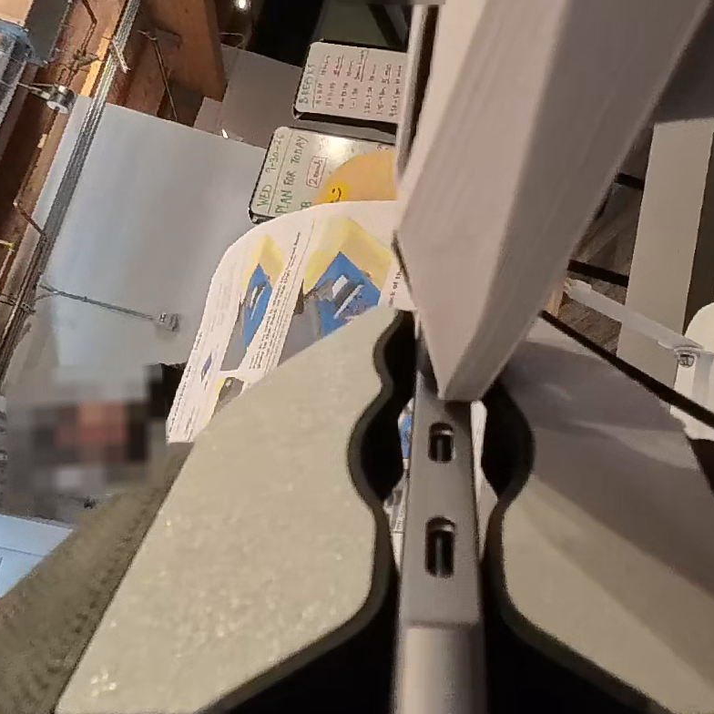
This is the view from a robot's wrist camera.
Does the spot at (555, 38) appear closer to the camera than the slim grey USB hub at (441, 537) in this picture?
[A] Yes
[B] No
A
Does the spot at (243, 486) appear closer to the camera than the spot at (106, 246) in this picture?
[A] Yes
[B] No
A
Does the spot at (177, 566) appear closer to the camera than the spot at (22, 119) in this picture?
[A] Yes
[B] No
A
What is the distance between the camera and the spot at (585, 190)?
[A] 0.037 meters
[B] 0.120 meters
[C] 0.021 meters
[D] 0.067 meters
D
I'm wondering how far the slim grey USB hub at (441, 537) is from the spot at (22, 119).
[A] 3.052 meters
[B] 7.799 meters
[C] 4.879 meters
C
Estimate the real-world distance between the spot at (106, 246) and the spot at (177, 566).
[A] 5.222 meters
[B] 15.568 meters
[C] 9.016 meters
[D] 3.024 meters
A
